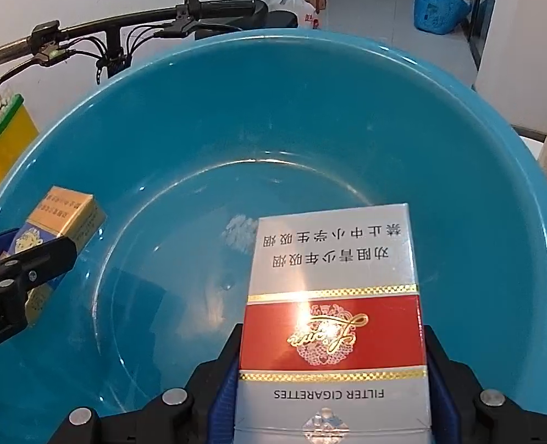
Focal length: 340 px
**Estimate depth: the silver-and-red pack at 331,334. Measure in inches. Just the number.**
3.6

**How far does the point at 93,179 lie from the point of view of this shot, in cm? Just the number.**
24.7

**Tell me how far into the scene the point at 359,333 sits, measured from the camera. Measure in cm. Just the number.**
9.0

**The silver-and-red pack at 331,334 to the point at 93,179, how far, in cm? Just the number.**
23.6

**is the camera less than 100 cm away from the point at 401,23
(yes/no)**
No.

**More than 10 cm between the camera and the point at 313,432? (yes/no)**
No.

